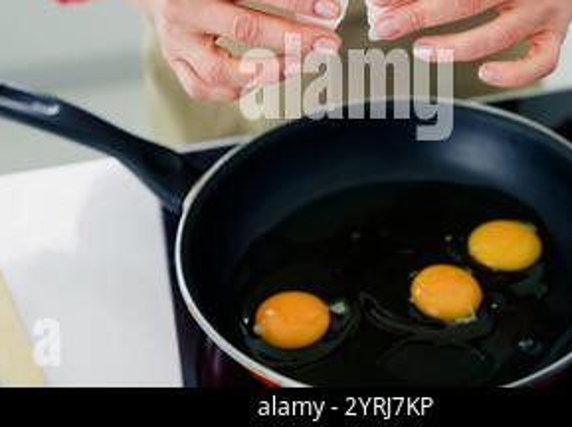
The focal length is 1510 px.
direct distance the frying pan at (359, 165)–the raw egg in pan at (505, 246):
12.1 cm
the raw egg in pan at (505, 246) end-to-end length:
4.2 cm
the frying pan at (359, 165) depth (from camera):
93.6 cm
